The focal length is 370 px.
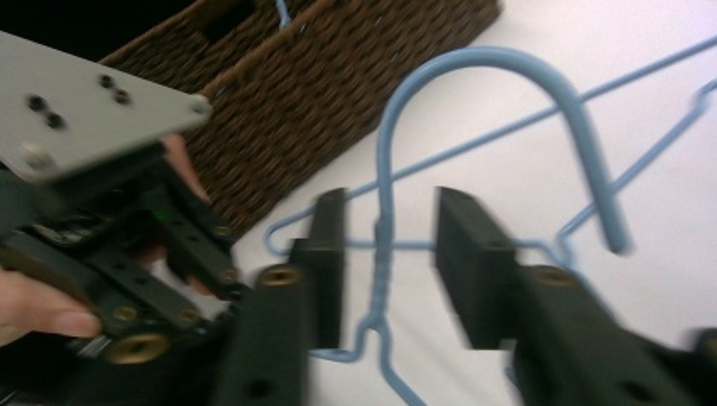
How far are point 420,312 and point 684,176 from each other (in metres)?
0.174

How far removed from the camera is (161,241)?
16.9cm

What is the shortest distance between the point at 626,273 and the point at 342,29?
0.248m

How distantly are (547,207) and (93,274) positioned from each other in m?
0.243

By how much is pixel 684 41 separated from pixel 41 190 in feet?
1.291

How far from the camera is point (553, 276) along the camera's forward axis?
0.233ft

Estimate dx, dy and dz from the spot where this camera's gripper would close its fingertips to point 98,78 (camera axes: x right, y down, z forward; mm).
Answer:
(-99, -50, 15)

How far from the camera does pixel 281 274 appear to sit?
0.232ft

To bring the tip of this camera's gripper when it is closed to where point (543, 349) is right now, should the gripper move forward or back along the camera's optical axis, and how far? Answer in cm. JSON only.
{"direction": "back", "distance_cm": 5.4}

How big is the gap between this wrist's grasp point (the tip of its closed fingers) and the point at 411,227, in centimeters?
15.8

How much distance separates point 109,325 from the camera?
5.16 inches

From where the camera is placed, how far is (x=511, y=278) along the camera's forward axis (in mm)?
74

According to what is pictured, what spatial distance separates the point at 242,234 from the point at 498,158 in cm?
22.4

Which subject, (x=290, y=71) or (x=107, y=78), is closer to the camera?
(x=107, y=78)

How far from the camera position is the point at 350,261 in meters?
0.271

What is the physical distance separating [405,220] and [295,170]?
0.112m

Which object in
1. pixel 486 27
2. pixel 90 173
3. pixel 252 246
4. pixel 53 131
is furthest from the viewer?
pixel 486 27

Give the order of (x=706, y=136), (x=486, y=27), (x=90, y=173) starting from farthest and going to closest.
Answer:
(x=486, y=27) → (x=706, y=136) → (x=90, y=173)

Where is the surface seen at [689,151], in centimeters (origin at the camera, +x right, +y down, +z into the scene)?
(20.0, -3.1, 22.1)

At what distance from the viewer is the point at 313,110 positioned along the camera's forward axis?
0.306m

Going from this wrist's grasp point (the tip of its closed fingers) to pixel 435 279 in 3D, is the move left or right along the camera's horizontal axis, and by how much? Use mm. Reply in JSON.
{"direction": "right", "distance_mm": 41}

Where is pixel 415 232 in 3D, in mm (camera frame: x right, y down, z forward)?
(41, 22, 264)

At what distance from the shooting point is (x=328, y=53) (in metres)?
0.287

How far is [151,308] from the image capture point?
0.140 m

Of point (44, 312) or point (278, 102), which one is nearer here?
point (44, 312)

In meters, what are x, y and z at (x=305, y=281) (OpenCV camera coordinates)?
(-0.010, 0.015, 0.070)

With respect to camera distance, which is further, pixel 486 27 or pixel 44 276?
pixel 486 27
